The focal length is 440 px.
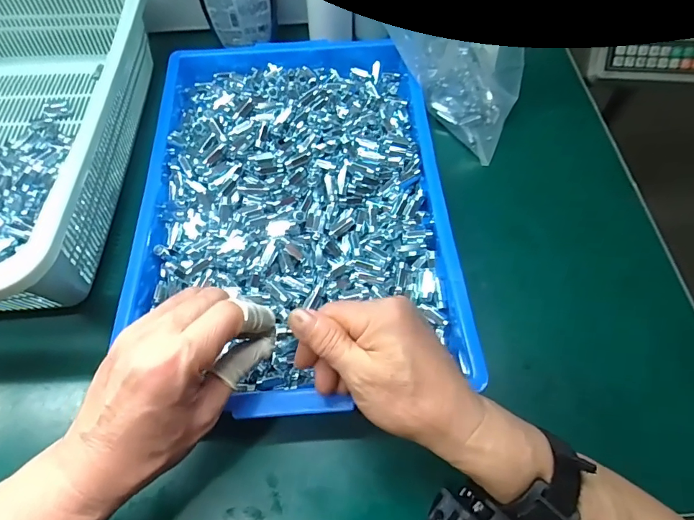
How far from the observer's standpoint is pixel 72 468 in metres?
0.235

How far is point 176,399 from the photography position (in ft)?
0.775

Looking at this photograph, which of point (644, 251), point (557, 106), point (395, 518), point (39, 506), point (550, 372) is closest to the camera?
point (39, 506)

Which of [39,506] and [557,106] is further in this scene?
[557,106]

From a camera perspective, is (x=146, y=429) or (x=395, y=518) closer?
(x=146, y=429)

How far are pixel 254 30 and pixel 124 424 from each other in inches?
19.69

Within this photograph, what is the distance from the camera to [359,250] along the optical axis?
412mm

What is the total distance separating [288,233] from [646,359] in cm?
31.8

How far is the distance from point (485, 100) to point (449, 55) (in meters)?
0.085

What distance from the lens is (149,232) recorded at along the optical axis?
0.404 meters

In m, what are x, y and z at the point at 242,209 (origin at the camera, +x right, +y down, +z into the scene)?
(-0.097, -0.047, 0.407)

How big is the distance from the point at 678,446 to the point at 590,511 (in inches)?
4.48

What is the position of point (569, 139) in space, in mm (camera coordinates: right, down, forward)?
(259, -140, 511)

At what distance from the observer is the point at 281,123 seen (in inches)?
17.39

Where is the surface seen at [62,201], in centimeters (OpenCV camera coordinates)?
(-21.3, -4.4, 32.7)

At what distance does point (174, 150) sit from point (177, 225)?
8.7 cm

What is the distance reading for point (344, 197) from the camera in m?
0.434

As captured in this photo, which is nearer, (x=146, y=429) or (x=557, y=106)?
(x=146, y=429)

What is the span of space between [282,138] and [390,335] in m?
0.256

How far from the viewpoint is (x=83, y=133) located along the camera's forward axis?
36.1cm

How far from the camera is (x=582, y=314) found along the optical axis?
1.275 ft

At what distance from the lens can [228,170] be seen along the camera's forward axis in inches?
16.98

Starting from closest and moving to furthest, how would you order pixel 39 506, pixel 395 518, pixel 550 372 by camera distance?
pixel 39 506
pixel 395 518
pixel 550 372
